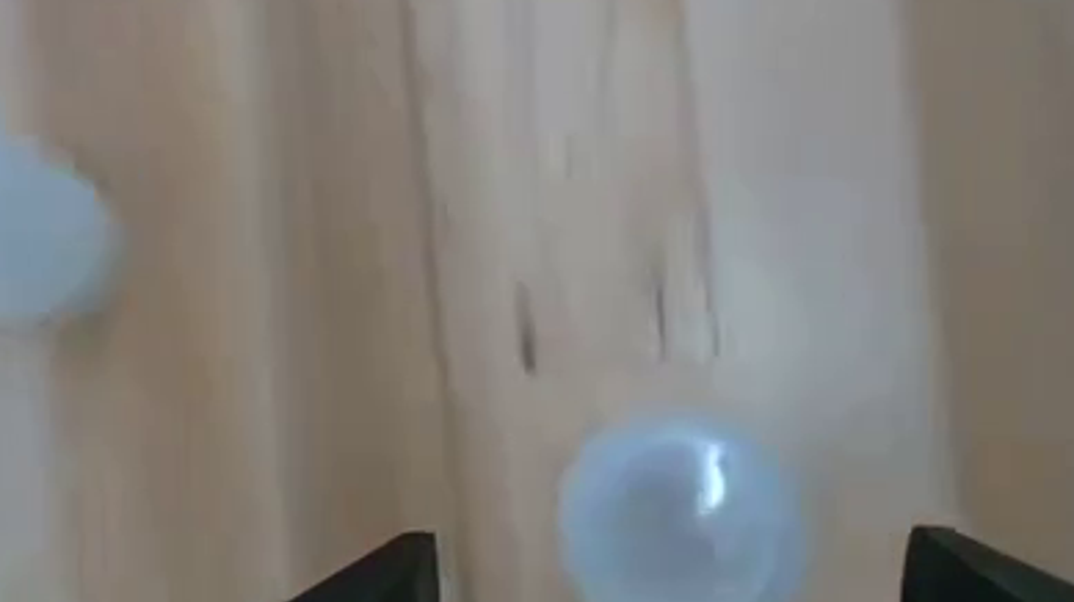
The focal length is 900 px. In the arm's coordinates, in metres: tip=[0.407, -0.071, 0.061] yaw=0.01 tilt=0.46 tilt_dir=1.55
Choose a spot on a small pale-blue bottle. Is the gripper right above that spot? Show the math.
Small pale-blue bottle: pixel (683, 534)
Where the gripper would land: (632, 545)
Error right in the image ≈ 0.010 m
Error up in the image ≈ 0.002 m
Image right, in the arm's axes = (cos(yaw), sin(yaw)) = (cos(0.01), sin(0.01)) = (1.000, 0.010)
Image up, in the arm's axes = (-sin(yaw), cos(yaw)) = (-0.010, 1.000)
Move = error right × image right + error up × image up = 0.010 × (1.000, 0.010) + 0.002 × (-0.010, 1.000) = (0.010, 0.002) m
New position = tip + move = (0.407, -0.071) + (0.010, 0.002) = (0.417, -0.069) m
Distance to move = √(0.010² + 0.002²) = 0.010 m
Lined up (within 0.02 m)? 0.010 < 0.02, so yes
